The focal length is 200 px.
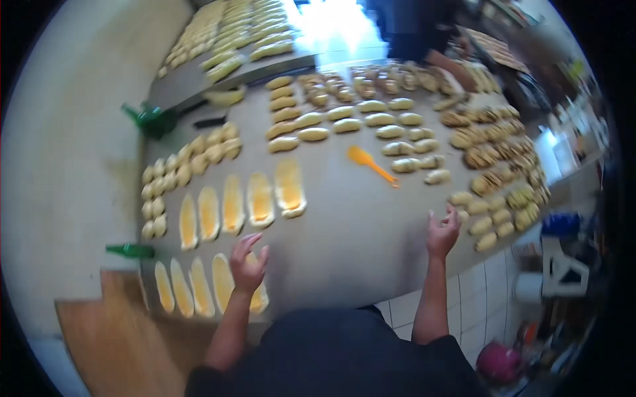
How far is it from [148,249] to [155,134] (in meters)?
0.546

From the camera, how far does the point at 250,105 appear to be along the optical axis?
0.720 meters

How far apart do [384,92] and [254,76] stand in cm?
53.0

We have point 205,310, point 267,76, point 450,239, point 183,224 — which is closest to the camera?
point 450,239

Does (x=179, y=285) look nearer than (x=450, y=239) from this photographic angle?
No

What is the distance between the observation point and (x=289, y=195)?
0.604 metres

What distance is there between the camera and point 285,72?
71.7 cm

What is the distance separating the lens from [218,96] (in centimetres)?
72.5

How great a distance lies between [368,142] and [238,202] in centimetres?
46.0

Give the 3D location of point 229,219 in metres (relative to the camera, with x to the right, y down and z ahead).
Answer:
(-0.245, 0.063, 0.612)

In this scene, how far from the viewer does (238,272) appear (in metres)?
0.410

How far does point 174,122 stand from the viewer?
29.79 inches

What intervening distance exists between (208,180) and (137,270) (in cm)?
54.3

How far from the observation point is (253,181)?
645mm

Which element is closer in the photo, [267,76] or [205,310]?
[205,310]

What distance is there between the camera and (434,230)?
400mm

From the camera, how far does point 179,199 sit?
0.677 meters

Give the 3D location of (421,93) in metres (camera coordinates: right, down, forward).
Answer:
(0.445, -0.413, 0.613)

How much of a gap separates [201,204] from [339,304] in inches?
22.53

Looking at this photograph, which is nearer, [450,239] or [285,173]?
[450,239]

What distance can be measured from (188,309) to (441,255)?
794 mm

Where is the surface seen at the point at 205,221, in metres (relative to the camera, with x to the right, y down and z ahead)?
(-0.343, 0.074, 0.630)

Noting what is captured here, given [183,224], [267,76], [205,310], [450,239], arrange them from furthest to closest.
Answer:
[267,76], [183,224], [205,310], [450,239]
